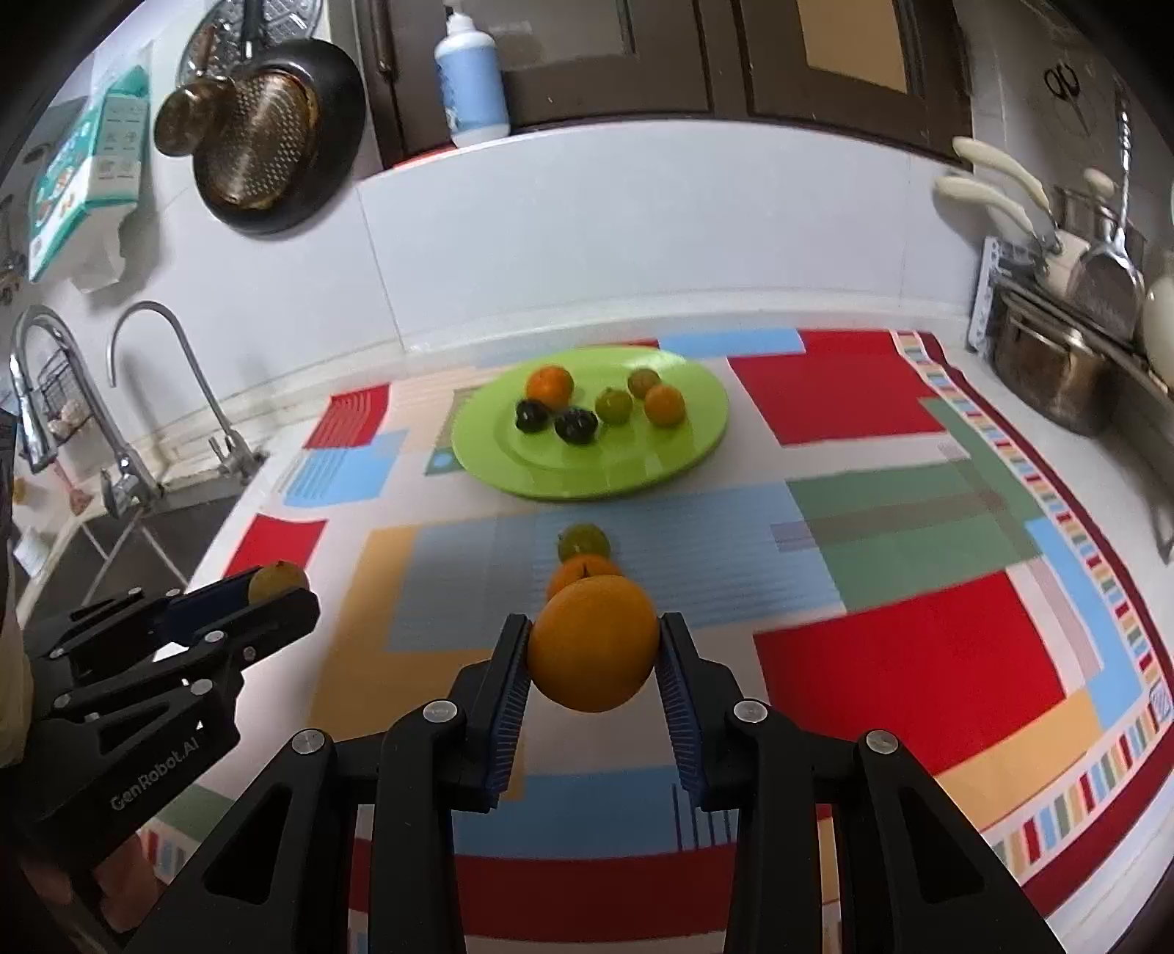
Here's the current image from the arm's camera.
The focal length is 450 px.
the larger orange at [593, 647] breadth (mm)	30
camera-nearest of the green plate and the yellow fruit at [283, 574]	yellow fruit
